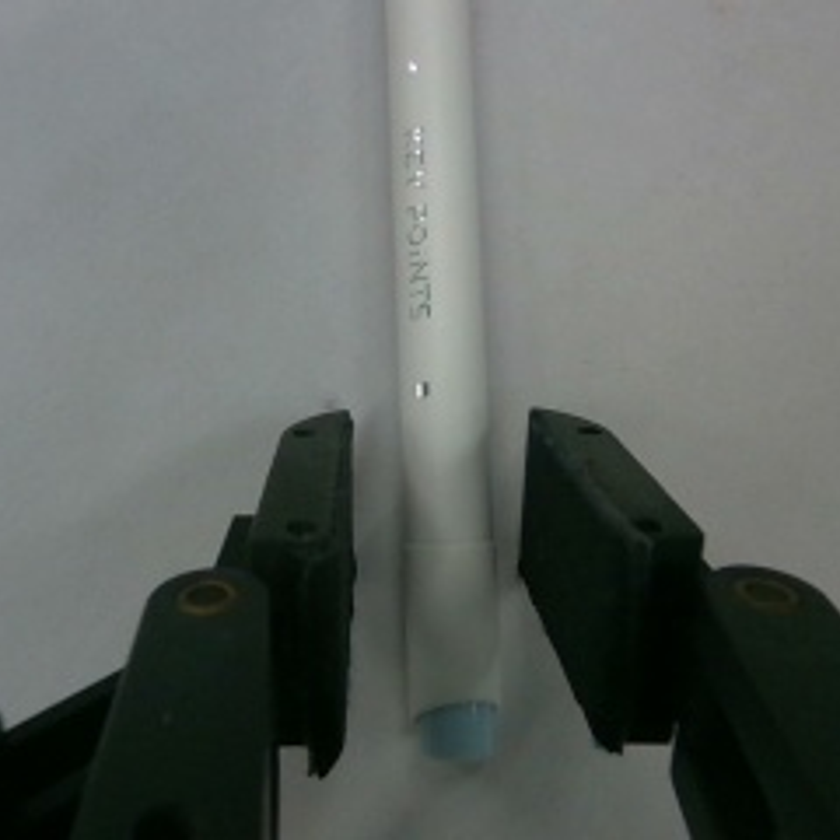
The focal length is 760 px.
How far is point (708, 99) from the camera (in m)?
0.123
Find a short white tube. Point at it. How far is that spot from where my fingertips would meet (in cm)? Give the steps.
Where the fingertips would meet: pixel (442, 470), depth ≈ 11.4 cm
Short white tube: pixel (432, 120), depth ≈ 11.0 cm
Ahead = object depth - fingertip depth = 11.0 - 11.4 = -0.4 cm
Right of the fingertips ≈ -0.2 cm
Down from the fingertips ≈ -5.1 cm
Distance = sqrt(ahead^2 + right^2 + down^2) = sqrt((-0.4)^2 + (-0.2)^2 + (-5.1)^2) = 5.1 cm
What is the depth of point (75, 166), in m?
0.120
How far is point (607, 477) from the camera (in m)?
0.079
